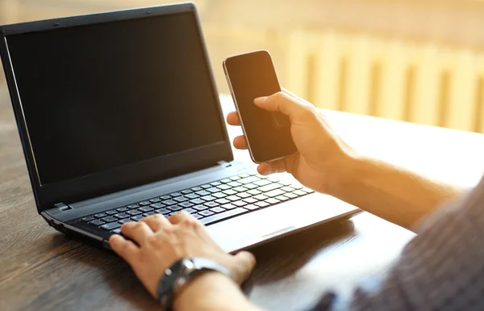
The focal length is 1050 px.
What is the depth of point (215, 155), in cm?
162.8
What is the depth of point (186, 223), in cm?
129.2
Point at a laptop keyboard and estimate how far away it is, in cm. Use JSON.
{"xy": [206, 202], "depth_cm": 145.4}
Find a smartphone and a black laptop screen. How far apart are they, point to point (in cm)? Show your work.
Smartphone: pixel (253, 117), depth ≈ 146.9 cm
Black laptop screen: pixel (114, 94), depth ≈ 154.1 cm
Difference across the image ≈ 20.8 cm
Depth difference = 154.1 - 146.9 = 7.2 cm
Distance = √(difference across the image² + depth difference²) = √(20.8² + 7.2²) = 22.0 cm
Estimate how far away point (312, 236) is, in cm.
139.4
